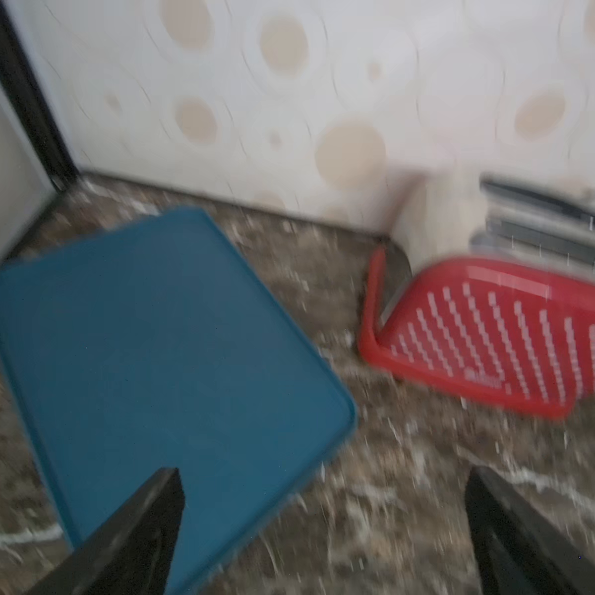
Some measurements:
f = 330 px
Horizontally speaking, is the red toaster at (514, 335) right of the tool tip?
Yes
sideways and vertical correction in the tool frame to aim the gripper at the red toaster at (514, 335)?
Right: 0.192 meters, then down: 0.092 meters
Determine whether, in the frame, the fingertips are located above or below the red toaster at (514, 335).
Below
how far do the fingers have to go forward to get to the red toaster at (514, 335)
0.216 meters
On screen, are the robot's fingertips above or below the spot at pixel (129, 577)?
Above
